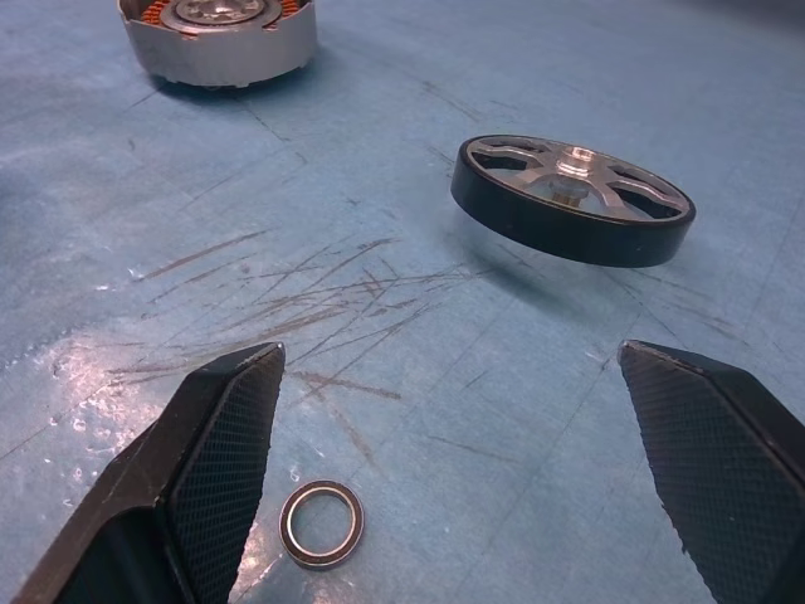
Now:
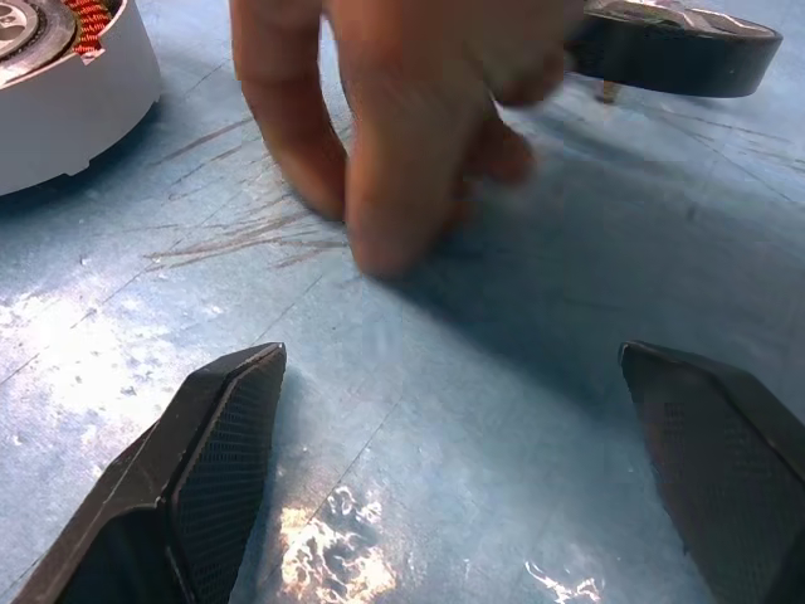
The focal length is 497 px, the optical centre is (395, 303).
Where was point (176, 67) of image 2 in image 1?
[173, 188]
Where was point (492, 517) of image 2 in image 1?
out of view
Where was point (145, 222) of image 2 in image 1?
[116, 338]
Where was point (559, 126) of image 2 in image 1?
[500, 269]
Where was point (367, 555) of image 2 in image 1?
out of view
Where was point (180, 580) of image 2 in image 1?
on the gripper
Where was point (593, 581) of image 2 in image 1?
out of view
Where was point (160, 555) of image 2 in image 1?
on the gripper
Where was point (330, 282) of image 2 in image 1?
hidden
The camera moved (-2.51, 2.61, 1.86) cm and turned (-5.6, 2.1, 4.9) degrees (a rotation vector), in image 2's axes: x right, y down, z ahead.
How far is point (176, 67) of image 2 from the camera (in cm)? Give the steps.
Match in image 1: (173, 188)
Lens distortion: small
Without the rotation = (173, 188) rotated by (5.6, -2.1, -4.9) degrees = (133, 154)
Disparity in y = 154 − 67 = 87 px
Pixels from centre = 154 − 303 = -149 px
Depth = (focal length × move down − pixels from centre × move ahead) / disparity = (497 × 2.61 − (-149) × 1.86) / 87 = (1297.17 − (-277.14)) / 87 = 1574.31 / 87 = 18.1 cm
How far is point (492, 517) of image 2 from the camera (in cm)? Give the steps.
Match in image 1: out of view, so can't triangulate
Estimated depth ≈ 9.7 cm
